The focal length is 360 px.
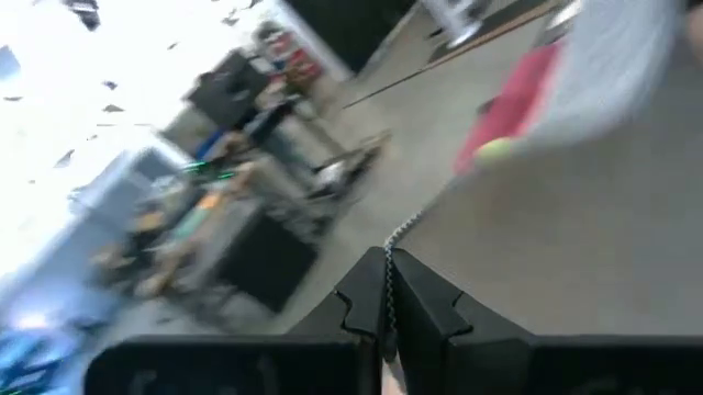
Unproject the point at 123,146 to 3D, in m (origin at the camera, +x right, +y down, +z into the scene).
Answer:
(-2.310, -0.540, 3.526)

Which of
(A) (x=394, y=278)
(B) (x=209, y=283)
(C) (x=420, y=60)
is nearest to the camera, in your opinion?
(A) (x=394, y=278)

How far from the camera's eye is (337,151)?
379.2cm

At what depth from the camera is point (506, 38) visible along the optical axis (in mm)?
2913

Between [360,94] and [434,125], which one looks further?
[360,94]

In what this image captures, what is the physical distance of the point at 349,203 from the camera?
3141mm

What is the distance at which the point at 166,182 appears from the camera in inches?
140.21

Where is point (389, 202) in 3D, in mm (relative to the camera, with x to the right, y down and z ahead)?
(261, 15, 2669)

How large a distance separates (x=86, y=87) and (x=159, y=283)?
2.189 m

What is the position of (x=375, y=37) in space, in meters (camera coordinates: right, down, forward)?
(0.270, -2.135, 4.647)

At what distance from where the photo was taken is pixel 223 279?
2.535 metres

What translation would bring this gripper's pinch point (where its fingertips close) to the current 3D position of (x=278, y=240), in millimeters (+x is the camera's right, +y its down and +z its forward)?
(-595, 292, 2626)

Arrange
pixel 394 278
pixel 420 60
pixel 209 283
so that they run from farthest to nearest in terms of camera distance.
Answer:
pixel 420 60, pixel 209 283, pixel 394 278

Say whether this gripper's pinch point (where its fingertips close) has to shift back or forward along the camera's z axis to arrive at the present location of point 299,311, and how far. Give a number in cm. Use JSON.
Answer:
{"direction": "forward", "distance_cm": 246.2}

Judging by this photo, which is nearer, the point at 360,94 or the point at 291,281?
the point at 291,281

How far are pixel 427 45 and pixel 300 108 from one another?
5.800 feet

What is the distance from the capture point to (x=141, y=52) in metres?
3.574

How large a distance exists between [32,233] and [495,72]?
4.304 m

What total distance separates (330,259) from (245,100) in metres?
1.591

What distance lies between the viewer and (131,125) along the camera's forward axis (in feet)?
11.673

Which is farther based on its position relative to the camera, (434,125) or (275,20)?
(275,20)

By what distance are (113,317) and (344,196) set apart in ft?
8.564

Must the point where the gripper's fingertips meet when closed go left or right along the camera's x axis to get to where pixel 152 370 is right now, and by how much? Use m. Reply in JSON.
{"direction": "left", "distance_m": 0.030}

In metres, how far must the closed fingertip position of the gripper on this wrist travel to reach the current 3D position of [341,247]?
2.673

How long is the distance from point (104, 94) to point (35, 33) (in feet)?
2.354

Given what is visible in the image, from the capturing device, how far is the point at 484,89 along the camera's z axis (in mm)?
2679

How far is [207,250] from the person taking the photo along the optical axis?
296.7 centimetres
